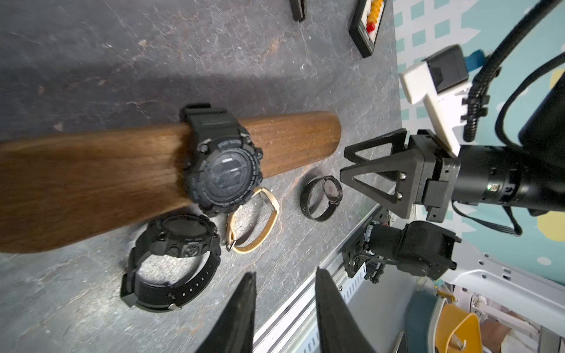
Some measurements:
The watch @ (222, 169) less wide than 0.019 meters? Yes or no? No.
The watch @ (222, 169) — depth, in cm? 12.0 centimeters.
